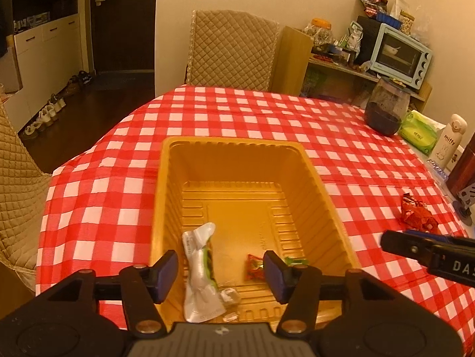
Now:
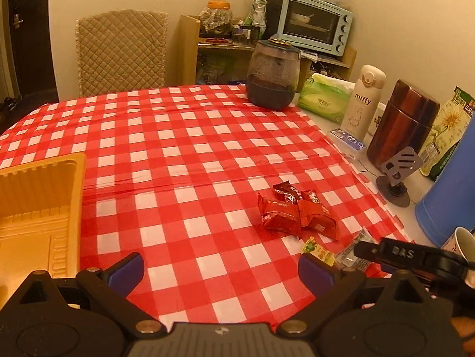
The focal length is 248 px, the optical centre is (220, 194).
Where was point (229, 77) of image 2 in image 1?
[320, 91]
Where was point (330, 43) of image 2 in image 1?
[411, 76]
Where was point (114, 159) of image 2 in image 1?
hidden
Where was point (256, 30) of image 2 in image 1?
[352, 54]
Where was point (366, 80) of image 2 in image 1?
[455, 127]
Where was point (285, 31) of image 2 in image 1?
[377, 60]
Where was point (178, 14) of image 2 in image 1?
[283, 24]
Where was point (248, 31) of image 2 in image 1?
[348, 54]
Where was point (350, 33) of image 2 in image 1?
[428, 69]
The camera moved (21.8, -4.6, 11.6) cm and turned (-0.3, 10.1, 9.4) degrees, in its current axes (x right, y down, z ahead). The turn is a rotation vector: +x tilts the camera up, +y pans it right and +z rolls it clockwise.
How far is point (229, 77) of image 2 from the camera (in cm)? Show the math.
Match in image 1: (320, 91)
Lens distortion: too large to triangulate
Estimated depth ~ 139.1 cm
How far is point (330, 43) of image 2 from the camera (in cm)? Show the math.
Match in image 1: (411, 76)
Lens distortion: too large to triangulate
Estimated depth ~ 110.1 cm
